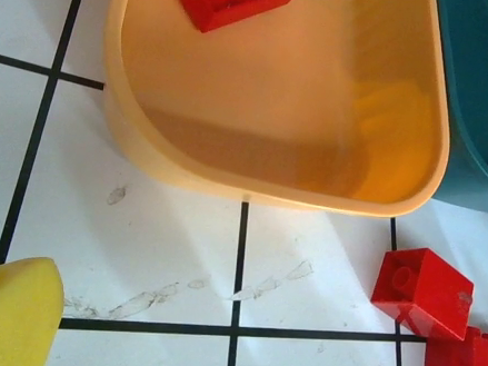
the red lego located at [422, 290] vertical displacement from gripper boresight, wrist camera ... 0.103 meters down.
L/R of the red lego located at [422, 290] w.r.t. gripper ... Right.
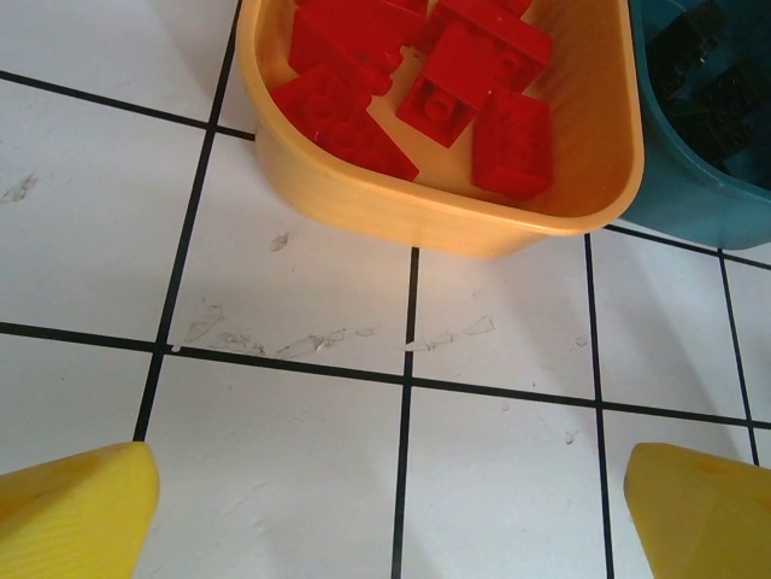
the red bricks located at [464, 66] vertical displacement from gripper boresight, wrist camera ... 0.068 meters up.
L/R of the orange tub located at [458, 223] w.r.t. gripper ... Right.
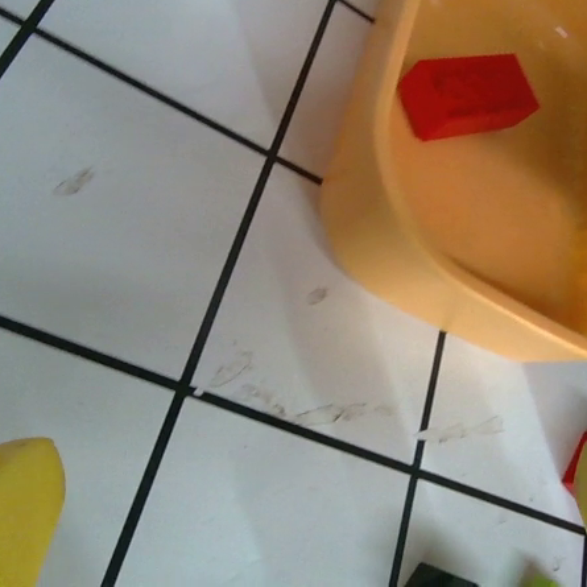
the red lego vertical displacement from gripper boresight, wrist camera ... 0.039 meters up.
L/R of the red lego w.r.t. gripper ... Right.
